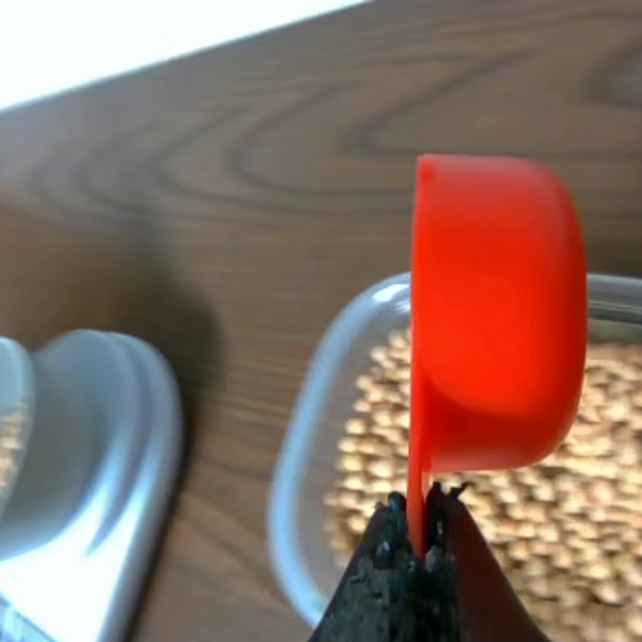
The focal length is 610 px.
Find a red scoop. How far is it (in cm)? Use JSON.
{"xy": [497, 247], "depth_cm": 9.4}
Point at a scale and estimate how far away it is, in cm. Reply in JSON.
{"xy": [38, 603], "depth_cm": 33.1}
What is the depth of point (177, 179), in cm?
43.8
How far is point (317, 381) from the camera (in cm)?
20.7
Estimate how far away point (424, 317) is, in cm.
9.0
